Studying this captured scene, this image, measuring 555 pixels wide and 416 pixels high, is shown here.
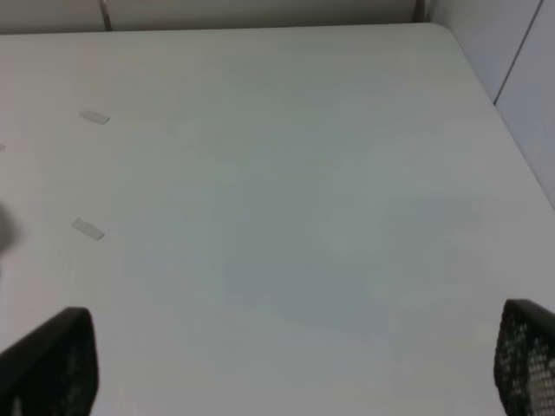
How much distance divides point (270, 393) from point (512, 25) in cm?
44.9

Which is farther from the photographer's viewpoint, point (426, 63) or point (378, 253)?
point (426, 63)

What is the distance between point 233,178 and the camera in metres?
0.51

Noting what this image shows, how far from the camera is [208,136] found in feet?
1.81

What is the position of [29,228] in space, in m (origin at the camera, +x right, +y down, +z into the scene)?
(-0.216, 0.015, 0.463)

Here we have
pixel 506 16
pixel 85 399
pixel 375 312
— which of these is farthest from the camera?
pixel 506 16

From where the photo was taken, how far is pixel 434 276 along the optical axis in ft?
1.43

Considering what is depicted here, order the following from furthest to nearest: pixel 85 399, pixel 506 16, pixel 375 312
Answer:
pixel 506 16, pixel 375 312, pixel 85 399

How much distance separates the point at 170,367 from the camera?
1.247 ft

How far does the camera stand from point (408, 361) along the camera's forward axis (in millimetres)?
386

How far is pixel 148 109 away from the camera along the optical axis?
1.900 ft

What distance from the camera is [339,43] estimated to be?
677 mm

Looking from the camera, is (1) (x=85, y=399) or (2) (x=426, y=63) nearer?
(1) (x=85, y=399)

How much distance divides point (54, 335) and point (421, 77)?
0.60 metres

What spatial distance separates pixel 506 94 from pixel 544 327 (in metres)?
0.53

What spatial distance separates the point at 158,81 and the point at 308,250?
298 millimetres

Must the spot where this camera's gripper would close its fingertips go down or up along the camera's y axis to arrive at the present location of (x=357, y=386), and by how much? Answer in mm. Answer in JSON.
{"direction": "down", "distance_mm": 94}

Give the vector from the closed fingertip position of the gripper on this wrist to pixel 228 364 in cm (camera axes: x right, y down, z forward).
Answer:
(-3.9, 8.1, 26.2)

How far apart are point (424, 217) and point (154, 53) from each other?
1.289ft

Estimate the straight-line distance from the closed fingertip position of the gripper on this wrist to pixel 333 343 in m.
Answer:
0.29

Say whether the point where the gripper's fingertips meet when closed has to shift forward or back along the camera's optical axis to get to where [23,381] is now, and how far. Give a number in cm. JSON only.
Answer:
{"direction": "back", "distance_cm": 3.0}

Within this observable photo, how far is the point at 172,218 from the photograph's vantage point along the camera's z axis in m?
0.47

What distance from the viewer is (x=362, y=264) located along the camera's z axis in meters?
0.44

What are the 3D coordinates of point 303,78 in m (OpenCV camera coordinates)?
(0.033, -0.158, 0.624)

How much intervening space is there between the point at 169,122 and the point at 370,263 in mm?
269

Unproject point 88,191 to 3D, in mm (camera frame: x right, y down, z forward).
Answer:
(-177, -19, 495)

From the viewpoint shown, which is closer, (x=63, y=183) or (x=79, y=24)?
(x=63, y=183)
